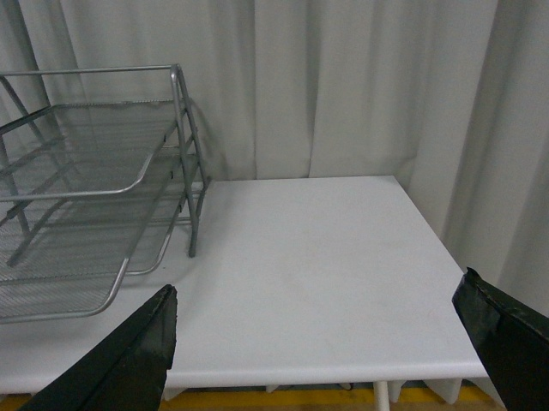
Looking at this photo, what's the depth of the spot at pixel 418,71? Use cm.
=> 62.5 centimetres.
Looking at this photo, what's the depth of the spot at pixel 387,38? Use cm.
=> 60.2 centimetres.
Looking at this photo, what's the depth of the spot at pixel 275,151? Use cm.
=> 72.6 centimetres.
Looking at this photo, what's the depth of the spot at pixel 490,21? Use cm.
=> 56.8 centimetres.
